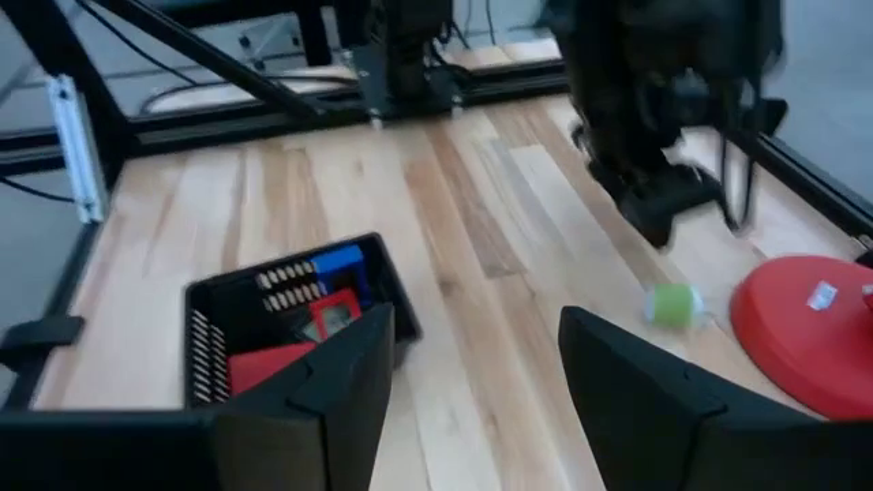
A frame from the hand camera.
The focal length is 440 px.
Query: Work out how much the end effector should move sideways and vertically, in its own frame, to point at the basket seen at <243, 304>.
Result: Left by 0.159 meters, down by 0.104 meters
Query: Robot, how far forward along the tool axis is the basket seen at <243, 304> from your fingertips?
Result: About 0.205 meters
